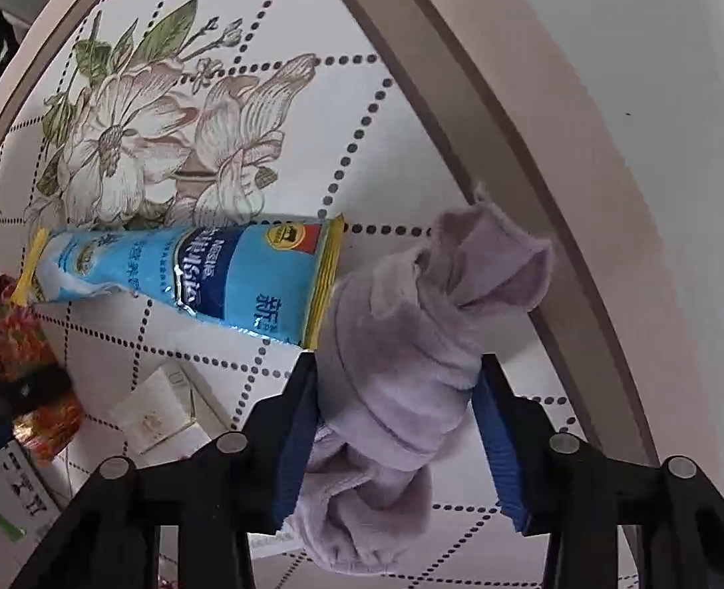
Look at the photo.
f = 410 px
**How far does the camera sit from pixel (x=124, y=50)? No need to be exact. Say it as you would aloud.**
thirteen centimetres

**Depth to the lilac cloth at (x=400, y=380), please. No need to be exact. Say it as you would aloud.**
ten centimetres

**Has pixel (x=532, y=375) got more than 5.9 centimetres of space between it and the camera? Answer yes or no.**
yes

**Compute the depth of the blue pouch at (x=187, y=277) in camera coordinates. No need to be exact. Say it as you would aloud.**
twelve centimetres

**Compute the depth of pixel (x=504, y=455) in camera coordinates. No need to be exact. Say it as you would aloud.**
eight centimetres

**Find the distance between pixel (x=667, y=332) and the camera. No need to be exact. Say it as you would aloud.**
eleven centimetres

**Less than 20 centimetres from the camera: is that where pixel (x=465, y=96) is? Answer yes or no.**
yes

